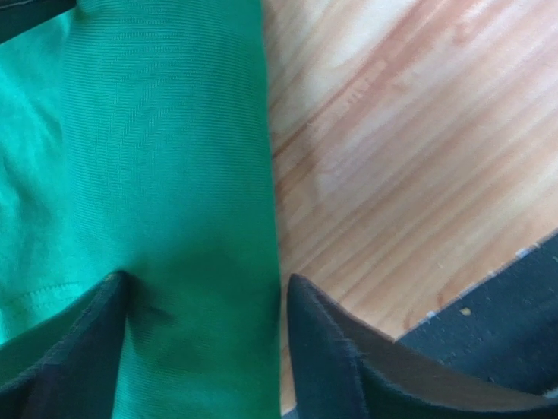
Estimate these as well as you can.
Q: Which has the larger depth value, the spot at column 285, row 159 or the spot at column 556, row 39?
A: spot at column 285, row 159
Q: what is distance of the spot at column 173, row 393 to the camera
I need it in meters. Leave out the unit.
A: 0.139
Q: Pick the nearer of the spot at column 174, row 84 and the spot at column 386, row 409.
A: spot at column 386, row 409
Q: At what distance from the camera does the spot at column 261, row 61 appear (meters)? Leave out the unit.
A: 0.150
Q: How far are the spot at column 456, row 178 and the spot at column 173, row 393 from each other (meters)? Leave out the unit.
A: 0.100
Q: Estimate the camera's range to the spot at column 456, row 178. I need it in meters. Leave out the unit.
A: 0.143
